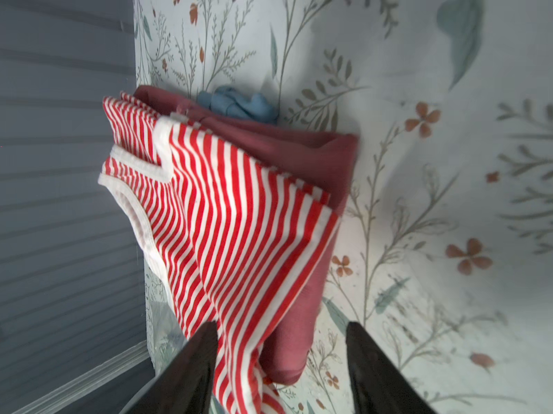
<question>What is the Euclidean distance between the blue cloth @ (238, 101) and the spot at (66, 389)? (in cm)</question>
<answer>about 107.7 centimetres</answer>
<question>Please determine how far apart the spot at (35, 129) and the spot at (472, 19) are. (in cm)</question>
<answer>about 51.2 centimetres</answer>
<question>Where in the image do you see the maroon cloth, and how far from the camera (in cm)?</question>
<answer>(303, 161), 11.2 centimetres</answer>
